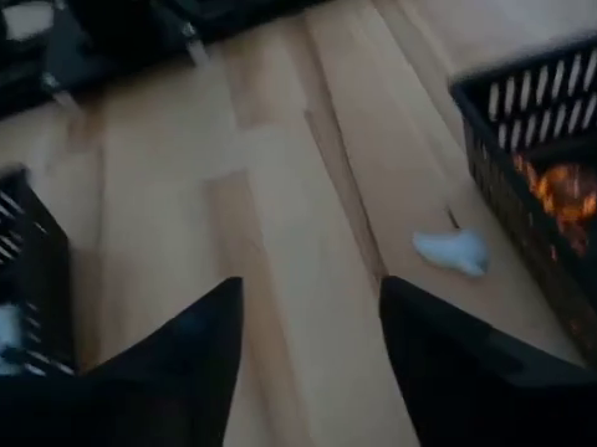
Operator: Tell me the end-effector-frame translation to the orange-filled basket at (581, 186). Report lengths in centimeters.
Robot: Shift 13.1 cm right, 0.7 cm up and 8.2 cm forward.
